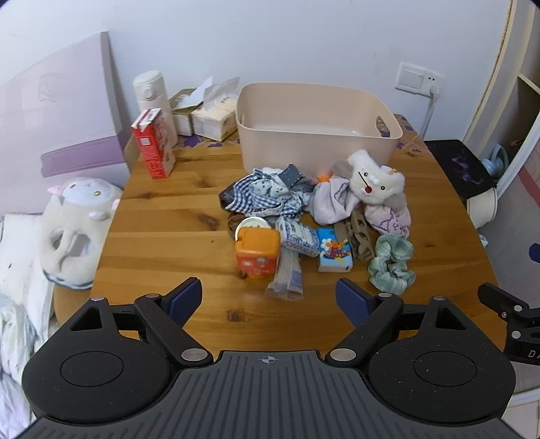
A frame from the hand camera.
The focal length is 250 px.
how far between the surface at [391, 420] and the surface at [294, 71]
Measure in centimeters. 66.4
how far between the surface at [192, 93] and the surface at [341, 404]
Measure in centimeters. 60.7
how far between the surface at [393, 233] and the surface at [76, 342]
Measure in centimeters. 35.9
Which of the surface at [192, 93] or the surface at [341, 404] is the shorter distance from the camera? surface at [341, 404]
Looking at this photo, what's the depth of the surface at [294, 71]? Measure in centimeters. 54.0
Find the distance between the surface at [393, 233] and the camera. Measure in centimeters. 32.5
Please determine whether the surface at [391, 420] is closer to the camera than the surface at [195, 358]. Return a boolean. true
Estimate depth: the surface at [76, 342]. Measure in centimeters. 5.5
